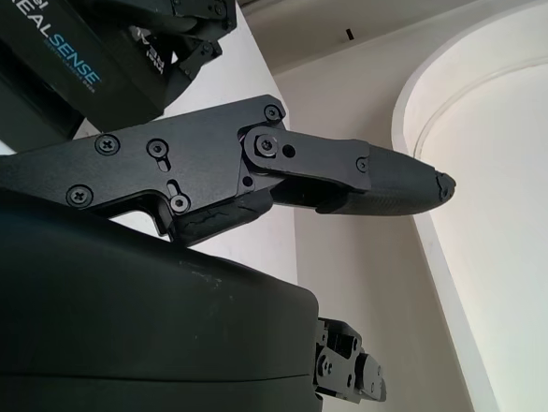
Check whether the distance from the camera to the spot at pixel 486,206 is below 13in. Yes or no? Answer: No
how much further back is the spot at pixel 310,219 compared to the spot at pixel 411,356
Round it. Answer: 9in
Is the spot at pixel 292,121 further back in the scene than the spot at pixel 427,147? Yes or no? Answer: Yes
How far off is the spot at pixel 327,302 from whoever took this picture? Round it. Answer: 30in
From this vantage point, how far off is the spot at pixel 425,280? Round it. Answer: 27in
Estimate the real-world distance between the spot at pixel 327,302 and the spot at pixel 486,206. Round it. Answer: 14in
